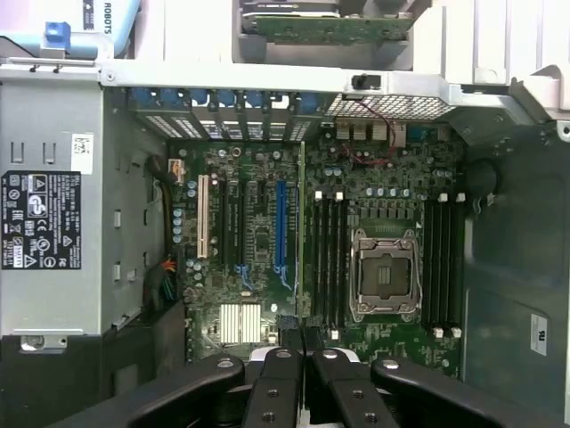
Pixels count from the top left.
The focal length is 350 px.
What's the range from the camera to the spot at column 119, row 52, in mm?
The spot at column 119, row 52 has a depth from the camera of 360 mm.
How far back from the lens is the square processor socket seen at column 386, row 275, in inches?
In camera coordinates, the square processor socket seen at column 386, row 275 has a depth of 15.2 in.
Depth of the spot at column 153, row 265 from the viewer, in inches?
Looking through the camera, the spot at column 153, row 265 is about 13.3 in away.
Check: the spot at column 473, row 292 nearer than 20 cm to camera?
No
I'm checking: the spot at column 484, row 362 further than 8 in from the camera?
Yes
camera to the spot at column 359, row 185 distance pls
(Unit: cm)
Measured from the camera, the spot at column 359, row 185 is 38.5 cm away.
